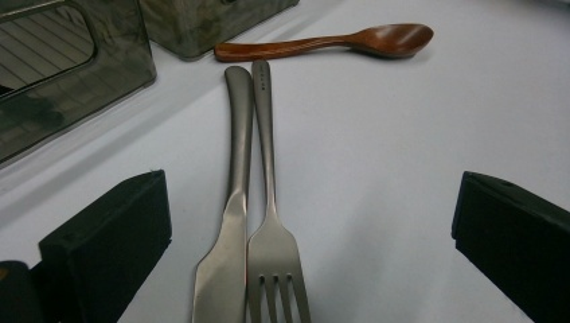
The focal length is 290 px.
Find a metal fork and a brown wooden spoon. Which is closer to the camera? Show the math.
Metal fork: at (273, 260), depth ≈ 13.0 cm
Brown wooden spoon: at (389, 41), depth ≈ 23.6 cm
Compare the depths: 13.0 < 23.6
Closer to the camera: metal fork
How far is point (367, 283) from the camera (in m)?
0.130
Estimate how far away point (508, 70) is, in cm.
25.8
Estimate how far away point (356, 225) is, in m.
0.148
